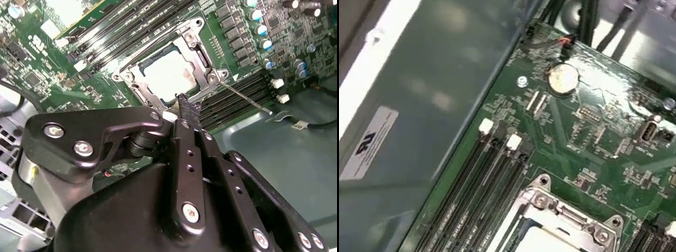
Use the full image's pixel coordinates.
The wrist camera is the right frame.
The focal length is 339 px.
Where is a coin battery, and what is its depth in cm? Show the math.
Location: (563, 79)
Edges: (548, 84), (578, 73)
Size in the image = √((578 - 548)² + (84 - 73)²) = 32 px
Actual size ≈ 2.1 cm
Depth = focal length × actual size / size in the image = 339 × 2.1 / 32 = 22.2 cm
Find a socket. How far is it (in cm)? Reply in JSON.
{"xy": [504, 244], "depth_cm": 22.2}
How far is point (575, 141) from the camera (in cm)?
22.9
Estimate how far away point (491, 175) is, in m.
0.228
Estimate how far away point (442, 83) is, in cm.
15.7
